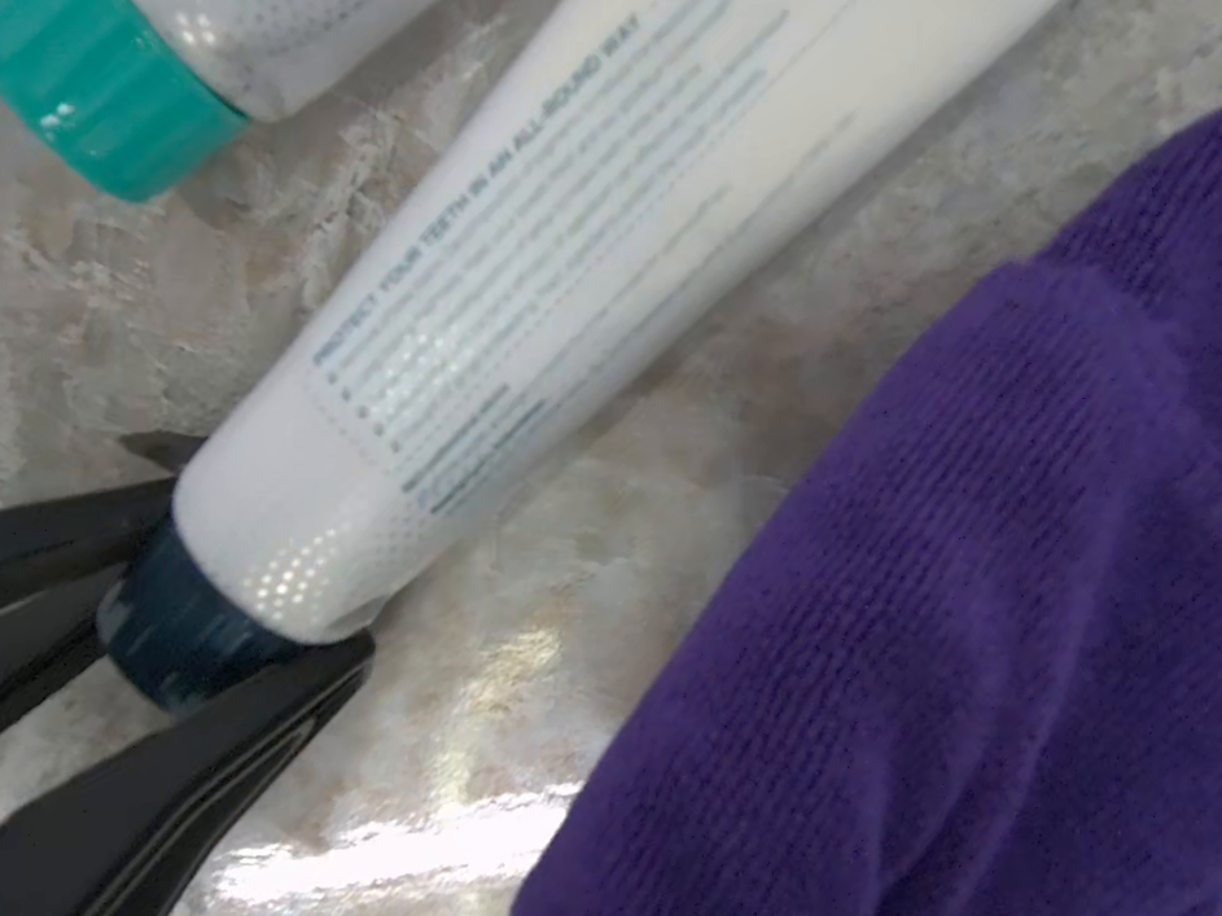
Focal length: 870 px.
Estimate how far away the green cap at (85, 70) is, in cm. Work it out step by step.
Physical size ≈ 1.9 cm
Edge pixels: (27, 121), (145, 20)
Size in pixels = √((145 − 27)² + (121 − 20)²) = 155 px
Depth = focal length × physical size ÷ size in pixels = 870 × 1.9 ÷ 155 = 10.7 cm
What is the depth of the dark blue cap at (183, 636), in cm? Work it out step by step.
Physical size ≈ 1.6 cm
Edge pixels: (136, 686), (225, 595)
Size in pixels = √((225 − 136)² + (686 − 595)²) = 127 px
Depth = focal length × physical size ÷ size in pixels = 870 × 1.6 ÷ 127 = 11.0 cm
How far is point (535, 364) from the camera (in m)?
0.116
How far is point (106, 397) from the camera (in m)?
0.140
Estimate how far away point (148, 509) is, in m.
0.122
